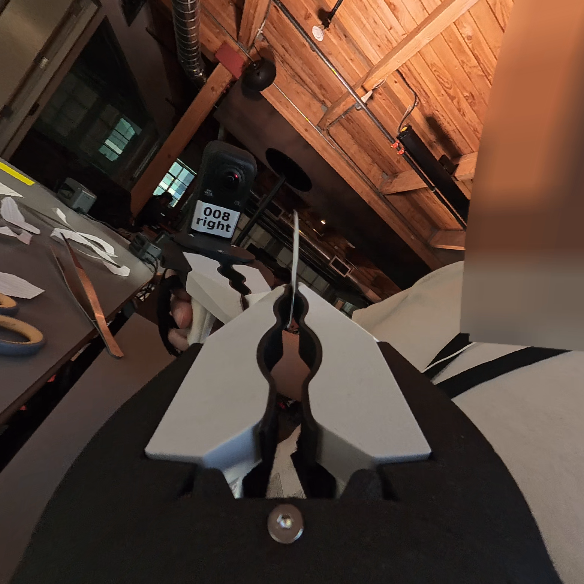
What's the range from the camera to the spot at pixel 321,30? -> about 2.90 meters
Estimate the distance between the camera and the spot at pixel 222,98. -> about 4.27 meters
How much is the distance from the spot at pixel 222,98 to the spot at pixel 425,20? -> about 2.75 meters
